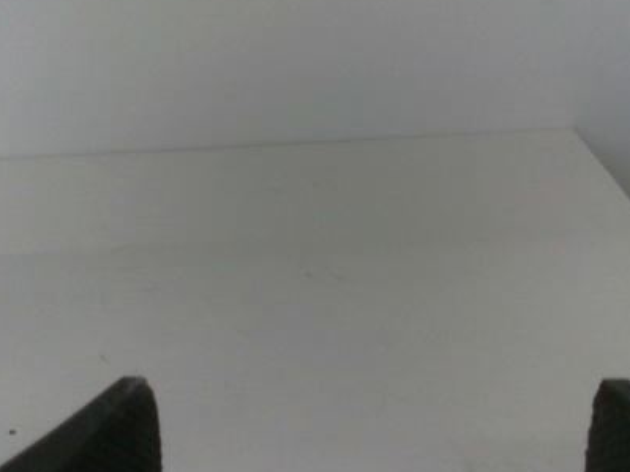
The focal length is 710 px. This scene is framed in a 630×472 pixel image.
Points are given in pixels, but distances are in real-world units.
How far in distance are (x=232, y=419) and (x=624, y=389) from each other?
10.53 inches

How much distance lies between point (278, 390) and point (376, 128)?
0.334m

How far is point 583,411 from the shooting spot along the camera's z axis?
0.338 meters

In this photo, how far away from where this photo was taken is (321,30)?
0.601 m

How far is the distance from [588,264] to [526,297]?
0.056m

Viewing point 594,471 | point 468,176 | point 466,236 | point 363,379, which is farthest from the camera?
point 468,176

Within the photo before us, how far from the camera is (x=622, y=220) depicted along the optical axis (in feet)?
1.612

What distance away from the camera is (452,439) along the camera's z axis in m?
0.329

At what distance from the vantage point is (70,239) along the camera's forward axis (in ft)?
1.691

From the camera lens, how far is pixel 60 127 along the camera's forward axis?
0.647 m

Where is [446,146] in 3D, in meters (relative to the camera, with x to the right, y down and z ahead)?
(0.115, -0.079, 0.622)

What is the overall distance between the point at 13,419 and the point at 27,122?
14.13 inches

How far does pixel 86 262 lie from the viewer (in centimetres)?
48.7

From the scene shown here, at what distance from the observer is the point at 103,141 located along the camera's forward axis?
2.139ft

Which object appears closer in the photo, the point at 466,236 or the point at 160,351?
the point at 160,351

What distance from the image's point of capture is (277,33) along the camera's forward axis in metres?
0.603

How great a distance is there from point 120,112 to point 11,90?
93 mm

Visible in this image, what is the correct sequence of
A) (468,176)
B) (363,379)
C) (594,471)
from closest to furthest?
1. (594,471)
2. (363,379)
3. (468,176)

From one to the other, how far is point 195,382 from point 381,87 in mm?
343

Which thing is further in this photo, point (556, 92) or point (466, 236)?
point (556, 92)

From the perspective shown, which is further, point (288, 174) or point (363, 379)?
point (288, 174)

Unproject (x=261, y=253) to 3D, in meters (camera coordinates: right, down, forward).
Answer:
(-0.036, 0.012, 0.485)

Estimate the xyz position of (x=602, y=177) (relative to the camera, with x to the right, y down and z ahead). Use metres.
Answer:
(0.224, -0.046, 0.552)
